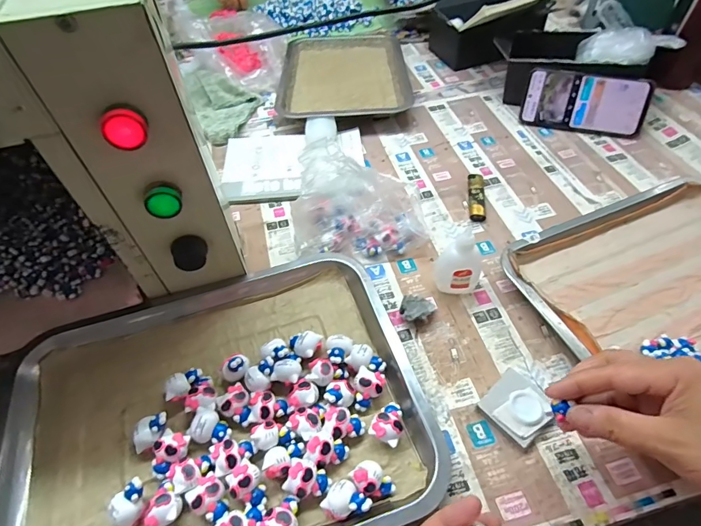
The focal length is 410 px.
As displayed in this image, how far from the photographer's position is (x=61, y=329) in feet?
1.28

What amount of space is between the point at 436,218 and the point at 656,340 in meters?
0.25

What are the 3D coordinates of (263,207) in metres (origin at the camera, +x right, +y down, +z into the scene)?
(-0.112, -0.072, 0.532)

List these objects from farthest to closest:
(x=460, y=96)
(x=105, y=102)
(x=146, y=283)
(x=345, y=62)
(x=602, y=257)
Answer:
(x=345, y=62) > (x=460, y=96) > (x=602, y=257) > (x=146, y=283) > (x=105, y=102)

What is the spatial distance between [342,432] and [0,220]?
463 millimetres

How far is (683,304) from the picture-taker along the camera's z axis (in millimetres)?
417

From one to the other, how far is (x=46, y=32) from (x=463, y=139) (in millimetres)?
507

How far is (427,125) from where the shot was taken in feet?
2.07

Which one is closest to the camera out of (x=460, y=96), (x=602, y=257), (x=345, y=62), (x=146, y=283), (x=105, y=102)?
(x=105, y=102)

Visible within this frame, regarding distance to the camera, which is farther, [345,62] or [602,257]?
[345,62]

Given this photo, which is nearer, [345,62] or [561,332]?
[561,332]

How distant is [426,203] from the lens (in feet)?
1.73

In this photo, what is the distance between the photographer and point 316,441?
32.4cm

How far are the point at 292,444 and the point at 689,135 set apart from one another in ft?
2.08

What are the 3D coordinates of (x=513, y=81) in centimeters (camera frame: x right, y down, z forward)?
(24.3, -27.1, 61.5)

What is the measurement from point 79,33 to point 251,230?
28.2cm

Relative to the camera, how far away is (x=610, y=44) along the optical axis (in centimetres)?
55.7

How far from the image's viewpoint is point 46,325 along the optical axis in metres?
0.41

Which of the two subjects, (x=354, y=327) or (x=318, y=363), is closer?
(x=318, y=363)

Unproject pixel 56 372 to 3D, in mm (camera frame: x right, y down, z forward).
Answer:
(-274, 103, 385)

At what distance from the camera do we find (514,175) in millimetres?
552

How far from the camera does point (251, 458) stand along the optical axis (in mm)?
326

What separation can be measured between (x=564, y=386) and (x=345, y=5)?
0.84 meters
